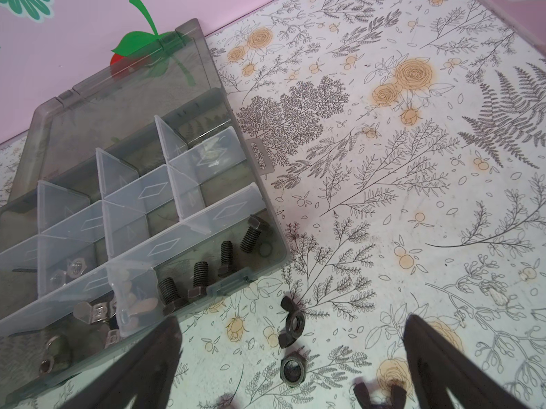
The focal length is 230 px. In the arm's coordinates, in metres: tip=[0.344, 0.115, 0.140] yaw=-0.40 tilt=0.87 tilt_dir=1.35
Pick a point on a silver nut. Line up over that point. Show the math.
Silver nut: at (293, 364)
Where the gripper would land: (320, 312)
Offset right in the image ≈ -0.026 m
Offset up in the image ≈ -0.038 m
Image right, in the arm's axes = (cos(yaw), sin(yaw)) = (cos(-0.40), sin(-0.40)) = (0.921, -0.389)
Image up, in the arm's axes = (-sin(yaw), cos(yaw)) = (0.389, 0.921)
Move = offset right × image right + offset up × image up = -0.026 × (0.921, -0.389) + (-0.038) × (0.389, 0.921) = (-0.039, -0.025) m
Target = tip + move = (0.344, 0.115) + (-0.039, -0.025) = (0.305, 0.090) m
Distance to move = √((-0.039)² + (-0.025)²) = 0.046 m
Lined up before moving (within 0.02 m)? 0.046 ≥ 0.02, so no
